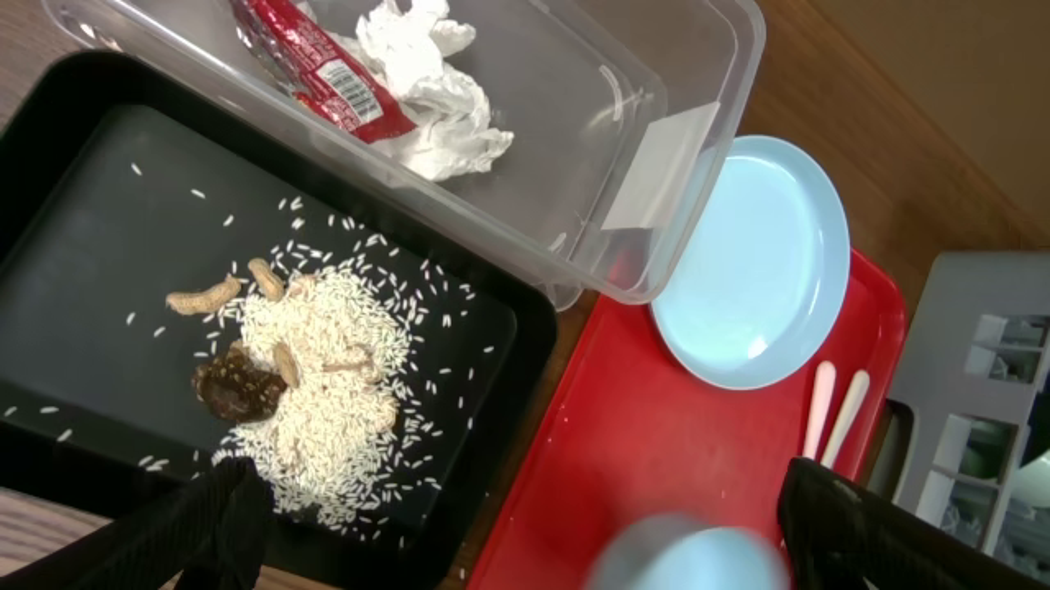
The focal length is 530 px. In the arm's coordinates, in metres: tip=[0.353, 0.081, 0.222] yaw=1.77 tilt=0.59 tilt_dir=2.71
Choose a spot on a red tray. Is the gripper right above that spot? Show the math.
Red tray: pixel (653, 443)
Going straight down, the gripper lands at: (377, 357)
Offset right in the image ~ 0.196 m
Offset up in the image ~ -0.069 m
Image right, in the arm's axes = (cos(yaw), sin(yaw)) = (cos(1.77), sin(1.77)) = (-0.198, 0.980)
Image up, in the arm's axes = (-sin(yaw), cos(yaw)) = (-0.980, -0.198)
Move = offset right * image right + offset up * image up = 0.196 * (-0.198, 0.980) + (-0.069) * (-0.980, -0.198) = (0.029, 0.206) m
Goal = tip + move = (0.353, 0.081) + (0.029, 0.206) = (0.382, 0.287) m
Distance to move = sqrt(0.029**2 + 0.206**2) = 0.208 m
Lined up (within 0.02 m)? 0.208 >= 0.02, so no
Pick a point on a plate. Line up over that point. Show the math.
Plate: pixel (748, 302)
Going straight down, the gripper lands at: (377, 357)
Offset right in the image ~ 0.279 m
Offset up in the image ~ 0.034 m
Image right, in the arm's axes = (cos(yaw), sin(yaw)) = (cos(1.77), sin(1.77)) = (-0.198, 0.980)
Image up, in the arm's axes = (-sin(yaw), cos(yaw)) = (-0.980, -0.198)
Move = offset right * image right + offset up * image up = 0.279 * (-0.198, 0.980) + 0.034 * (-0.980, -0.198) = (-0.089, 0.267) m
Goal = tip + move = (0.353, 0.081) + (-0.089, 0.267) = (0.264, 0.348) m
Distance to move = sqrt((-0.089)**2 + 0.267**2) = 0.281 m
Already lined up (within 0.02 m)? 0.281 >= 0.02, so no
